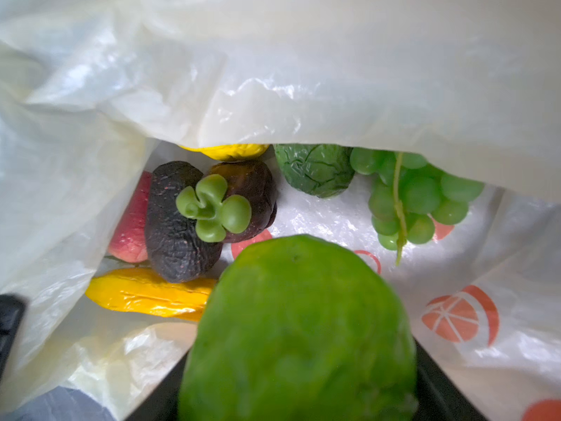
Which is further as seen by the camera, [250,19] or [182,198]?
[182,198]

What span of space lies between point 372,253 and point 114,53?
174 millimetres

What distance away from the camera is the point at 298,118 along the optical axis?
67 millimetres

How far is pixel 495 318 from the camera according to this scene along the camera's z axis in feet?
0.361

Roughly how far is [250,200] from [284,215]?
4.7 centimetres

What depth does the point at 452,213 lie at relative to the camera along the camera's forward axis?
0.114 metres

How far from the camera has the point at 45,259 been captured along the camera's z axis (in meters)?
0.128

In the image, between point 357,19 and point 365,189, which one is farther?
point 365,189

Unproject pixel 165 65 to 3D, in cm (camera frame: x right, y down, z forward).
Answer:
(-3.0, -3.7, 6.5)

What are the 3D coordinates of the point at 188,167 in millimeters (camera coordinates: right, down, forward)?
(-70, -32, 187)

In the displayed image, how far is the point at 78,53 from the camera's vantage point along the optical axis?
65 millimetres

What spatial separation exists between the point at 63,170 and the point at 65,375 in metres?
0.169

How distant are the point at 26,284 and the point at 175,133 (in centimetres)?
12.1

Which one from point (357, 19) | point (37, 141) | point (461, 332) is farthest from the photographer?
point (461, 332)

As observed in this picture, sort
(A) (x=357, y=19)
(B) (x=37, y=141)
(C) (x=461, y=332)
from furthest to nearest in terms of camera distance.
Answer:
(C) (x=461, y=332)
(B) (x=37, y=141)
(A) (x=357, y=19)

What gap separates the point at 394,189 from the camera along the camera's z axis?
0.384 ft

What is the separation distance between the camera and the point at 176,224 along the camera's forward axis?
0.171 meters

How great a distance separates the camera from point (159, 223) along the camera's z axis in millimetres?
174

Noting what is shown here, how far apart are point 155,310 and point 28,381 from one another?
7.2 centimetres

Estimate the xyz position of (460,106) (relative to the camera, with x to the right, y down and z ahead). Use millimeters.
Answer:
(42, -23, 50)

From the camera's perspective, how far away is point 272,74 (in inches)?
2.44

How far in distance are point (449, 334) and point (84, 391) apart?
0.244m

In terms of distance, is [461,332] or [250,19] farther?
[461,332]
